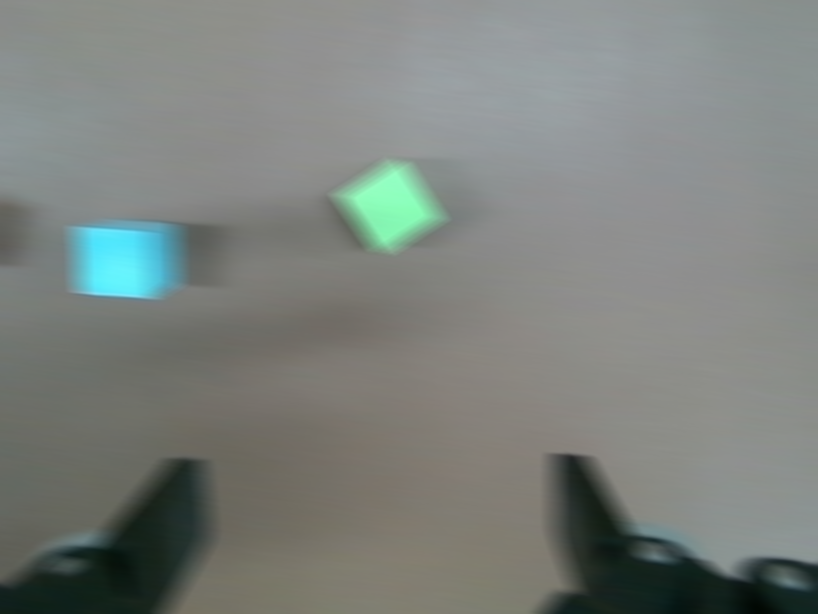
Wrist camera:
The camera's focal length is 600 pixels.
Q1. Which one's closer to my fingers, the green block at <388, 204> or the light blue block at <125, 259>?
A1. the green block

